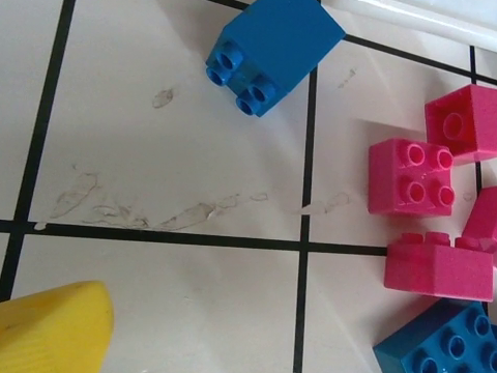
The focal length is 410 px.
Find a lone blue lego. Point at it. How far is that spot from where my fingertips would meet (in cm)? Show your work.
Where the fingertips would meet: at (312, 301), depth ≈ 9.4 cm
Lone blue lego: at (274, 45), depth ≈ 14.5 cm
Ahead = object depth − fingertip depth = 14.5 − 9.4 = 5.1 cm
Right of the fingertips ≈ -1.3 cm
Down from the fingertips ≈ -7.2 cm
Distance = √(ahead² + right² + down²) = √(5.1² + (-1.3)² + (-7.2)²) = 8.9 cm
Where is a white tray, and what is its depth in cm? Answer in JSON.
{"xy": [443, 0], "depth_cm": 17.9}
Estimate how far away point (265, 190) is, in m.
0.17
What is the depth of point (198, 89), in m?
0.16
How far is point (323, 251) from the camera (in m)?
0.17
